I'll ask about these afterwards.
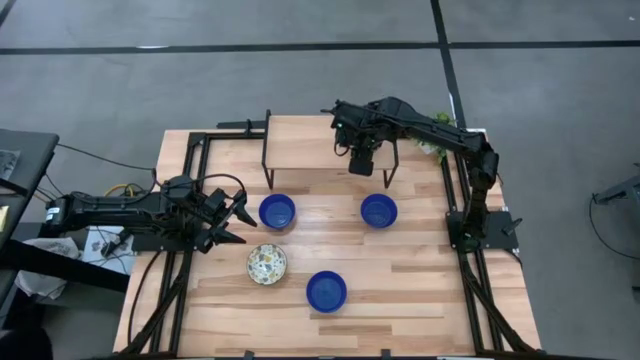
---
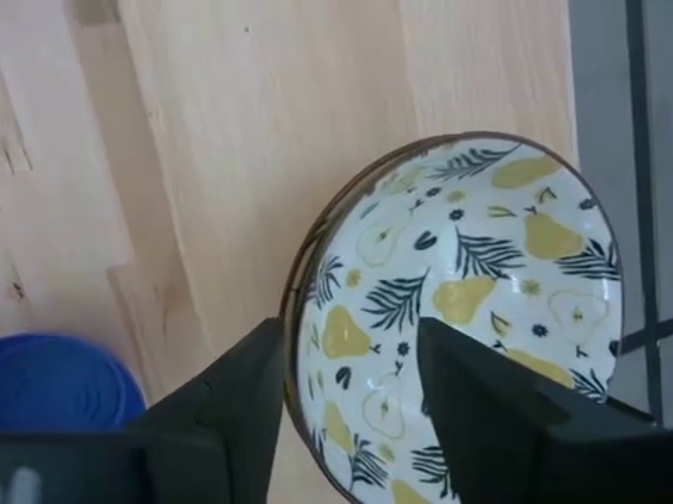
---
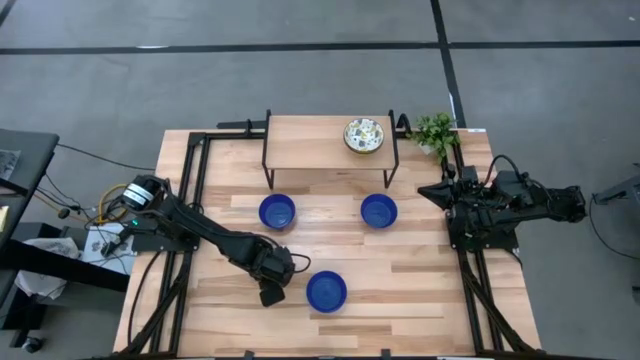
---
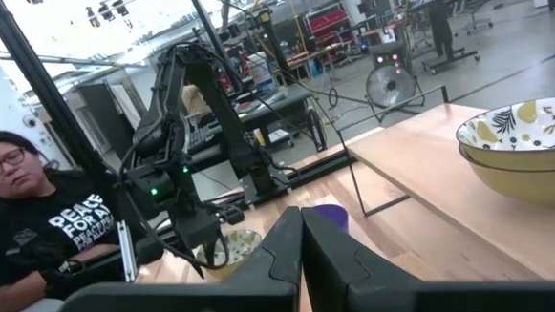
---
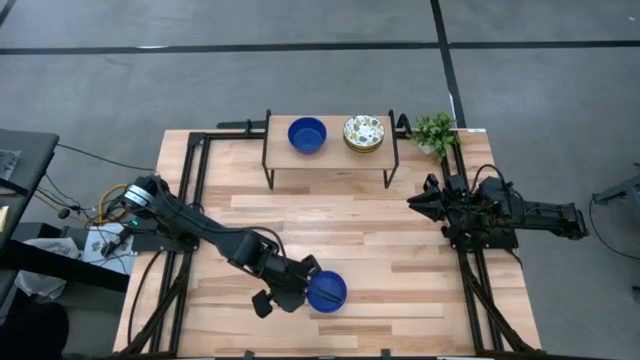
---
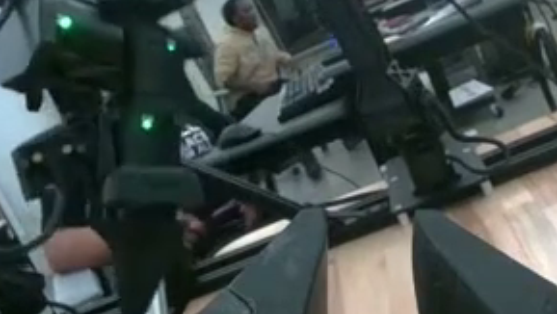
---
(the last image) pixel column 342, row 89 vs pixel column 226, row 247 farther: Pixel column 342, row 89
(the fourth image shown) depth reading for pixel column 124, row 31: 3.688 m
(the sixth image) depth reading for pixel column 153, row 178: 0.415 m
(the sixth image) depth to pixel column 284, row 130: 1.300 m
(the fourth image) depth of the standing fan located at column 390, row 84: 3.218 m
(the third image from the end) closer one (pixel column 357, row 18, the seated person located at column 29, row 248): The seated person located at column 29, row 248
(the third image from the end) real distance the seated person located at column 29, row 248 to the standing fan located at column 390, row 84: 3.182 m
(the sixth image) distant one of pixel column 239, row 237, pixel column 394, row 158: Pixel column 239, row 237
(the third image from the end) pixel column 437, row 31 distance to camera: 3.876 m
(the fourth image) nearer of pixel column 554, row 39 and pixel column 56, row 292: Pixel column 56, row 292
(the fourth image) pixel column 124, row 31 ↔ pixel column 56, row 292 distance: 3.652 m
